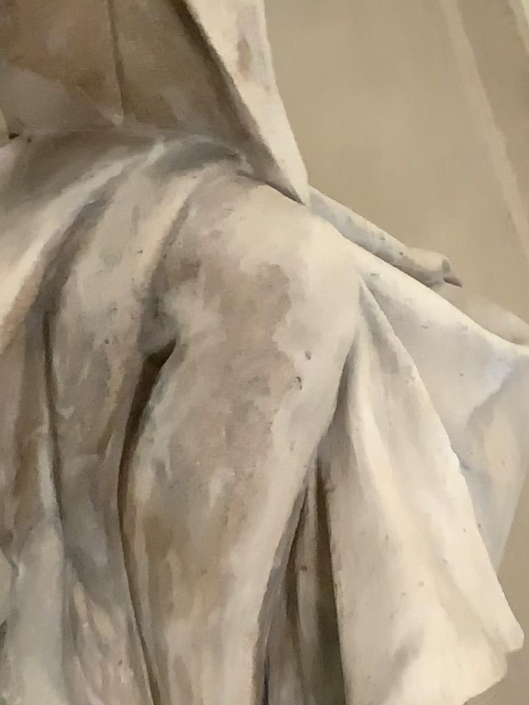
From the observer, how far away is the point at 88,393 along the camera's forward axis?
4.86ft

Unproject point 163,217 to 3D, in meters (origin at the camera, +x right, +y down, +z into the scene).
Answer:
(-0.13, -0.18, 1.48)

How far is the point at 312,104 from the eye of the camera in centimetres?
391

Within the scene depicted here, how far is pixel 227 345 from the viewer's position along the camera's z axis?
144cm

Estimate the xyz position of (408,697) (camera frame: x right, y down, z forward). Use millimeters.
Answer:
(168, 404, 1339)

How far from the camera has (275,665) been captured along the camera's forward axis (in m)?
1.66

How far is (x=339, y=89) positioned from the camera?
3.89 metres

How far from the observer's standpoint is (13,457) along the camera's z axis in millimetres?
1555

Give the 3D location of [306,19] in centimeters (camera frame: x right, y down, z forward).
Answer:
(15, -115, 402)

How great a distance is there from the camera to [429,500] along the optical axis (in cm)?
154

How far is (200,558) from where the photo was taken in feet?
4.86

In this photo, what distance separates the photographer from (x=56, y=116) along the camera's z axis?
1717mm
